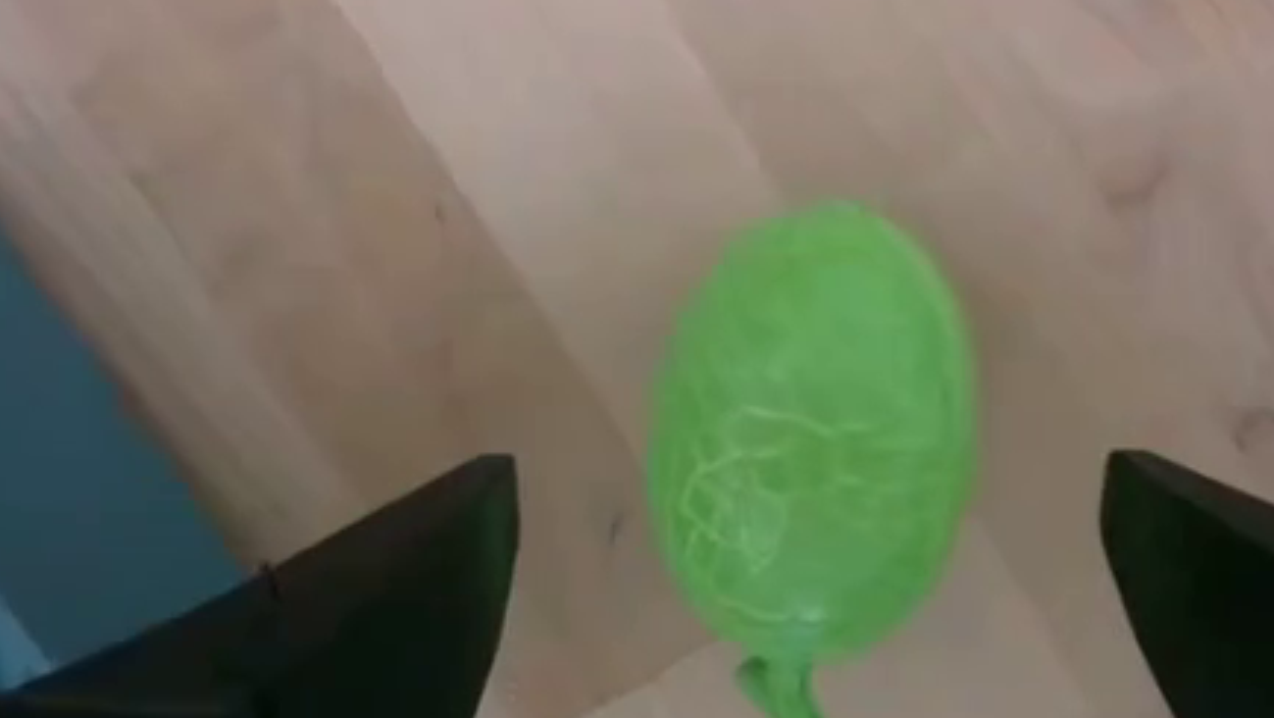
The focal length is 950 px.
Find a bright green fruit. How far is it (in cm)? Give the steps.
Position in the image: (813, 401)
Endpoints: (698, 612), (932, 261)
Span in pixels = √((932 − 698)² + (612 − 261)²) = 422 px
True span ≈ 5.8 cm
Distance = focal length × true span / span in pixels = 950 × 5.8 / 422 = 13.1 cm
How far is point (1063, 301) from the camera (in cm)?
16.7
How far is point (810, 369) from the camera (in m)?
0.126
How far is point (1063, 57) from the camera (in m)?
0.160
